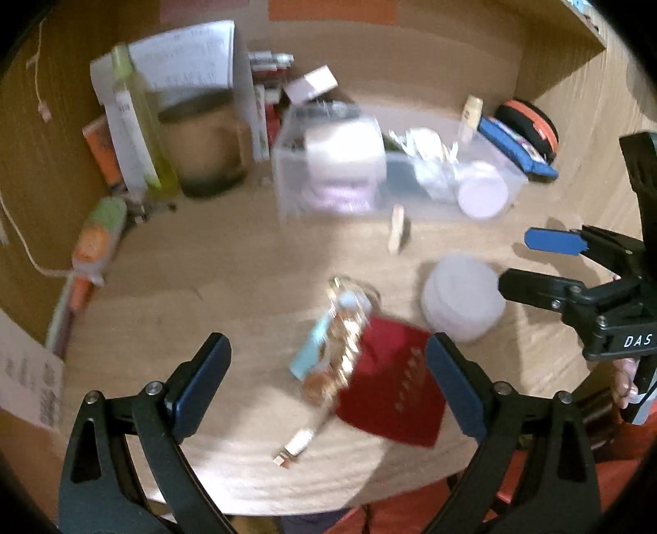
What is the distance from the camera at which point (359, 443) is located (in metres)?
0.123

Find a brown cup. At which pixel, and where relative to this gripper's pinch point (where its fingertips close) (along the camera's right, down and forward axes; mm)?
(205, 152), offset (-128, -153, 92)

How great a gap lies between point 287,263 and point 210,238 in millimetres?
88

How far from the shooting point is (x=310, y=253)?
0.218 meters

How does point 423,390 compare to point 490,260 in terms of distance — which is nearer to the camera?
point 423,390

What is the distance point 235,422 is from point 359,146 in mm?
225

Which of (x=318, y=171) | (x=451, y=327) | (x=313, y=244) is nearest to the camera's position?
(x=451, y=327)

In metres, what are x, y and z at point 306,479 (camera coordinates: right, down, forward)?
(-0.013, 0.124, 0.107)

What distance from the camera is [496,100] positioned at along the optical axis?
378 mm

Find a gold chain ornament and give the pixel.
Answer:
(345, 341)

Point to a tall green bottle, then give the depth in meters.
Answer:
(136, 123), 0.184 meters

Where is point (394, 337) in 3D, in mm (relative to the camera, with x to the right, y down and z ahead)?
(41, 44, 149)

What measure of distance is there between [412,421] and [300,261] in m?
0.149

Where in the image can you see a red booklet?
(390, 386)

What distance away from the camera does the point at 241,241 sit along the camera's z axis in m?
0.226

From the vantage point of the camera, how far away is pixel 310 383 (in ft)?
0.419

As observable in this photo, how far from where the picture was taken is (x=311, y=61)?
311 mm

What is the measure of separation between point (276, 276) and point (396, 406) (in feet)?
0.436

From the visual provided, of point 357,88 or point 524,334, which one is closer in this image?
point 524,334

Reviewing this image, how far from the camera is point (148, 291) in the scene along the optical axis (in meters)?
0.187

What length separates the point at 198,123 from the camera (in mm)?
194
